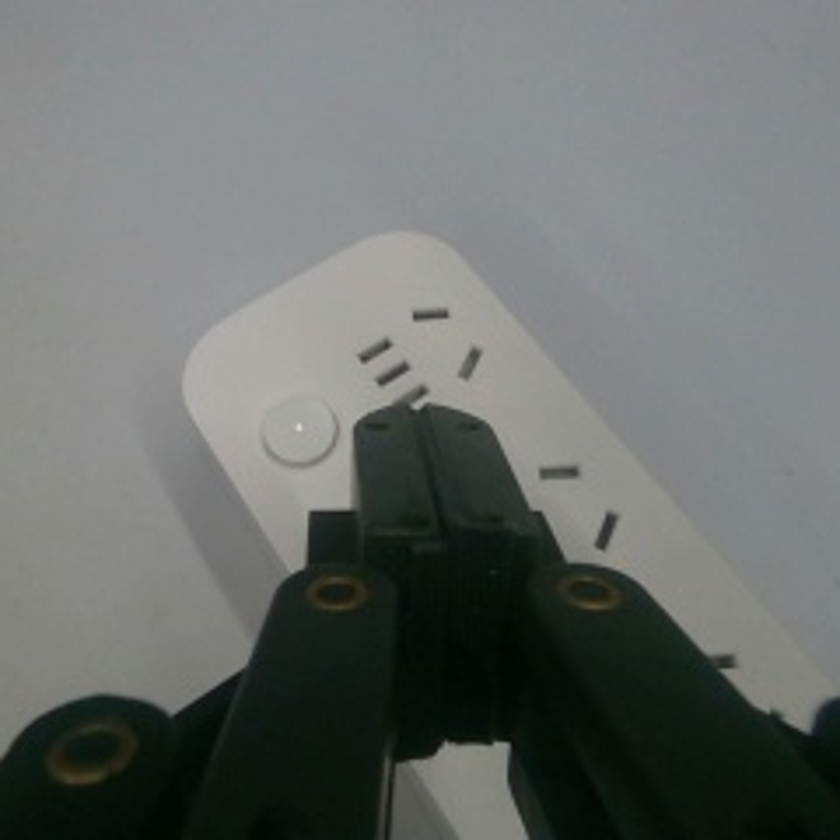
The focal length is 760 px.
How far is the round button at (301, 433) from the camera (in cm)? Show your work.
Physical span ≈ 1.3 cm
Edges: (301, 397), (301, 463)
Span in the image = 463 - 397 = 66 px
Depth = focal length * physical span / span in the image = 760 * 1.3 / 66 = 15.0 cm
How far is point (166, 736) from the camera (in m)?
0.06
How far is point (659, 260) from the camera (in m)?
0.20
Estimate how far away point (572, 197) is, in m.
0.21
